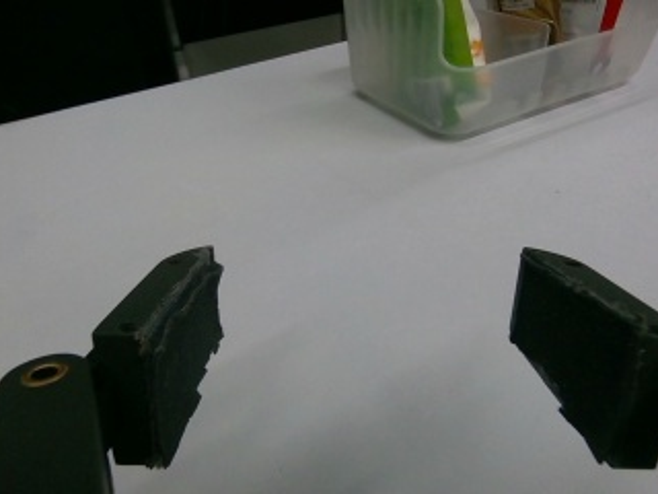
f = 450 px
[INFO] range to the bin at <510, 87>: 30 cm
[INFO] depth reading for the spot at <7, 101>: 139 cm
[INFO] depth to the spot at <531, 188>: 26 cm
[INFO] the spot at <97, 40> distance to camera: 125 cm
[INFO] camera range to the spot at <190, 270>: 9 cm
